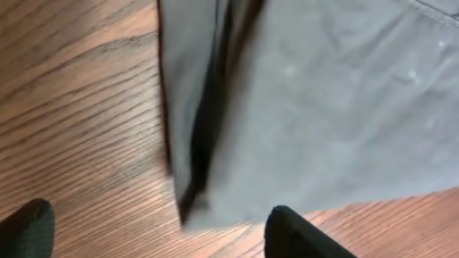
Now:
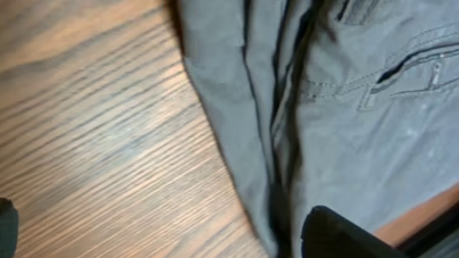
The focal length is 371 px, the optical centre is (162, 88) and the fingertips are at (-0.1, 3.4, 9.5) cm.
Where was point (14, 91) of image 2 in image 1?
[108, 65]
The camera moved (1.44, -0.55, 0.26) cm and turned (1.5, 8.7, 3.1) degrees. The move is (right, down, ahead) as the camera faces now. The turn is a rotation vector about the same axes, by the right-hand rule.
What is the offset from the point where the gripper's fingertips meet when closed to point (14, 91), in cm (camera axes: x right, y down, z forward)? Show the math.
In image 1: (108, 65)
Lens distortion: small
With the camera's turn undone = (108, 65) rotated by (-1.5, -8.7, -3.1) degrees = (48, 79)
Disparity in x = 48 - 14 = 34 px
Pixels from centre = 48 - 162 = -114 px
Depth = (focal length * move right - pixels from centre * move ahead) / disparity = (371 * 1.44 - (-114) * 0.26) / 34 = (534.24 - (-29.64)) / 34 = 563.88 / 34 = 16.6 cm
Right of the camera = (x - centre x) * depth / focal length = (14 - 162) * 16.6 / 371 = -6.6 cm
Down from the camera = (y - centre y) * depth / focal length = (91 - 88) * 16.6 / 371 = 0.1 cm
From the fingertips = (right, down, depth) - fingertips = (-6.6, 0.1, 16.6) - (-0.1, 3.4, 9.5) = (-6.5, -3.3, 7.1) cm
Between the fingers? no
